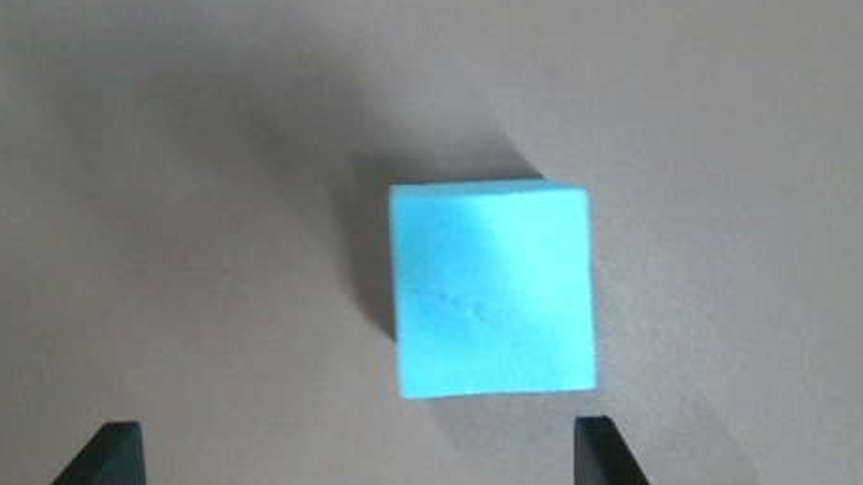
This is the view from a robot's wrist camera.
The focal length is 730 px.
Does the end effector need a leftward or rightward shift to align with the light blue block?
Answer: right
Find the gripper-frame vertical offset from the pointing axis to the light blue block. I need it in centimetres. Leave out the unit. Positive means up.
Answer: 2.6
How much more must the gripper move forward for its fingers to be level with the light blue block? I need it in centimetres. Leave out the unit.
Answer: 5.0
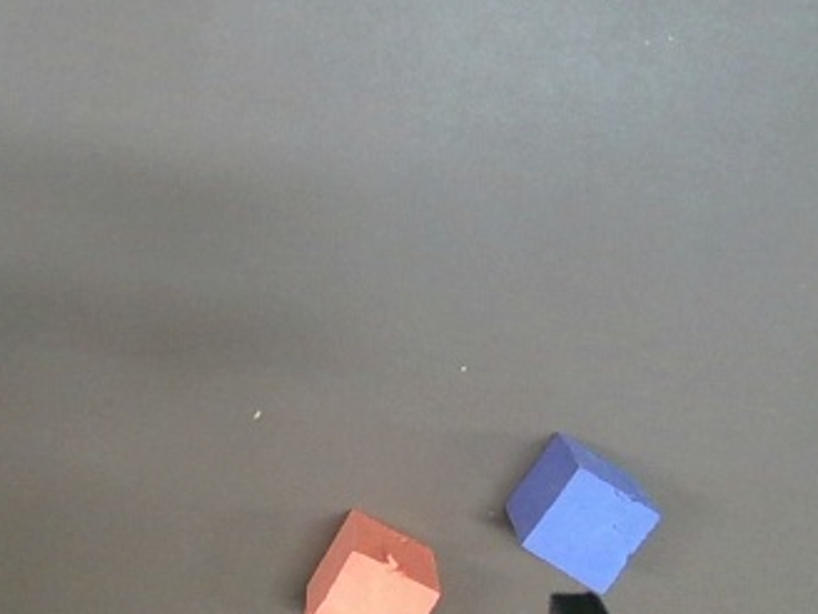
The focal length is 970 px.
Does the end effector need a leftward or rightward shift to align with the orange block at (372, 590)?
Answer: right
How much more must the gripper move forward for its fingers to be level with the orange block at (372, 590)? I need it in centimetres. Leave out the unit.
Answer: 38.0
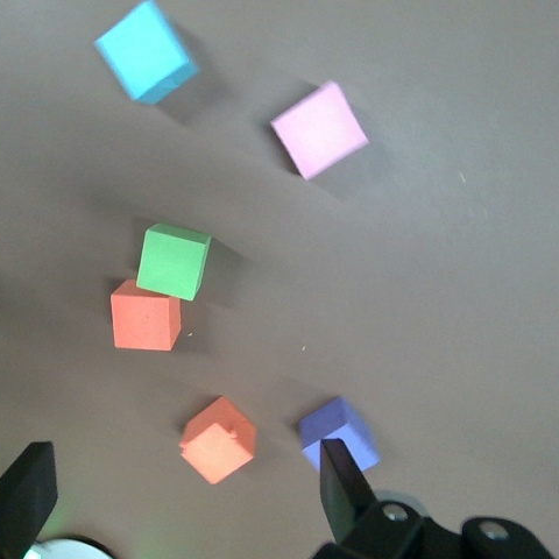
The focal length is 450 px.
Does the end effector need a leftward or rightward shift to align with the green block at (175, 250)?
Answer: left
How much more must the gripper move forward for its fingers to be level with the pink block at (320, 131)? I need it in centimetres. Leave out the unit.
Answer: 24.4
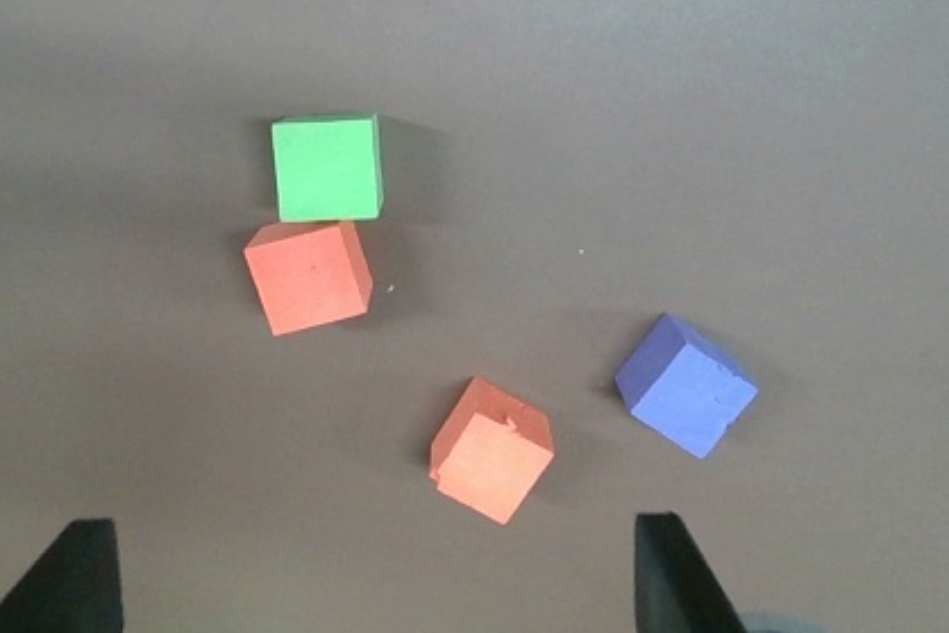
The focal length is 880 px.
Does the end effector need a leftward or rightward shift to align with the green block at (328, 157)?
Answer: left
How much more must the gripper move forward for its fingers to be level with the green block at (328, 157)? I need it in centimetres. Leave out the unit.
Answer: 36.9
